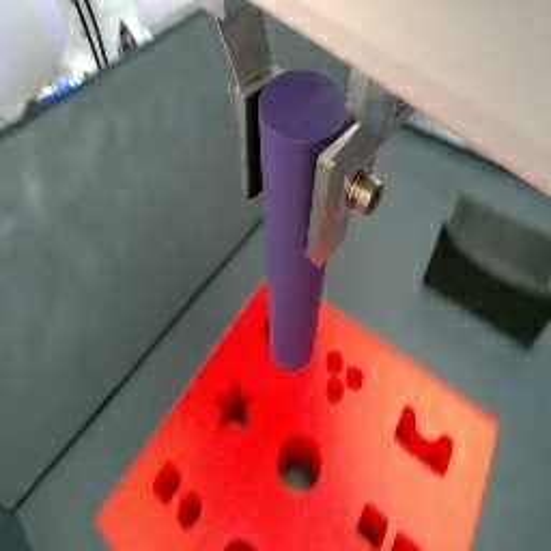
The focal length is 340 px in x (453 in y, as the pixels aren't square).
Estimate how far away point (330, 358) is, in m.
0.32
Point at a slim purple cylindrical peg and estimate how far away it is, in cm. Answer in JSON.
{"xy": [300, 112], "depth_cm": 12.5}
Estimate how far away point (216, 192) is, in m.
0.43
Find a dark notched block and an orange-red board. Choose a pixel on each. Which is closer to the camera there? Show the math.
Dark notched block: at (476, 261), depth ≈ 34.9 cm
Orange-red board: at (392, 457), depth ≈ 26.6 cm
Compare the depths: 26.6 < 34.9
Closer to the camera: orange-red board
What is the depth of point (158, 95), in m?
0.40
